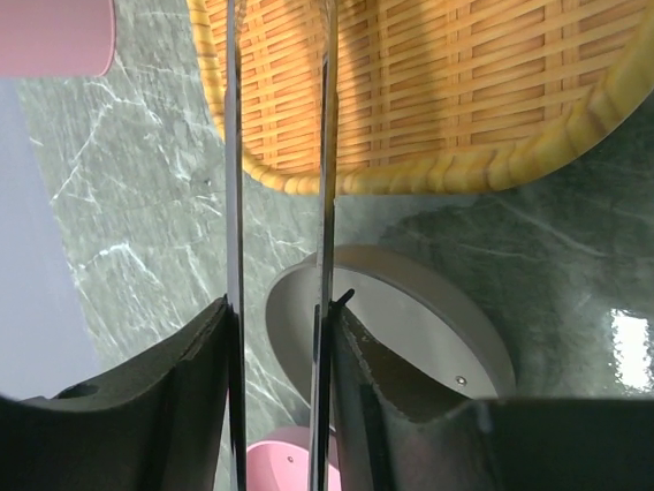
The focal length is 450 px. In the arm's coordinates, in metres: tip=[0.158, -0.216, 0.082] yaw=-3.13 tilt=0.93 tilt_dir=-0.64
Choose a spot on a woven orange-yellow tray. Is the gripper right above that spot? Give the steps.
Woven orange-yellow tray: pixel (479, 82)
Spot straight below the gripper: (410, 256)
Offset right in the image ~ 0.029 m
Offset up in the image ~ 0.071 m
Image right, in the arm's axes = (cos(yaw), sin(yaw)) = (cos(-3.13), sin(-3.13)) = (-1.000, -0.012)
Image up, in the arm's axes = (-sin(yaw), cos(yaw)) = (0.012, -1.000)
Move = offset right * image right + offset up * image up = 0.029 * (-1.000, -0.012) + 0.071 * (0.012, -1.000) = (-0.028, -0.071) m
New position = tip + move = (0.158, -0.216) + (-0.028, -0.071) = (0.130, -0.287) m
Distance to move = sqrt((-0.028)**2 + (-0.071)**2) = 0.076 m
Lined up (within 0.02 m)? 0.076 >= 0.02, so no
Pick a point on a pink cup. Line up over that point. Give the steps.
Pink cup: pixel (0, 27)
Spot straight below the gripper: (410, 256)
Offset right in the image ~ -0.276 m
Offset up in the image ~ 0.102 m
Image right, in the arm's axes = (cos(yaw), sin(yaw)) = (cos(-3.13), sin(-3.13)) = (-1.000, -0.012)
Image up, in the arm's axes = (-sin(yaw), cos(yaw)) = (0.012, -1.000)
Move = offset right * image right + offset up * image up = -0.276 * (-1.000, -0.012) + 0.102 * (0.012, -1.000) = (0.277, -0.099) m
New position = tip + move = (0.158, -0.216) + (0.277, -0.099) = (0.435, -0.315) m
Distance to move = sqrt(0.277**2 + (-0.099)**2) = 0.294 m
Lined up to begin with (within 0.02 m)? 0.294 >= 0.02, so no
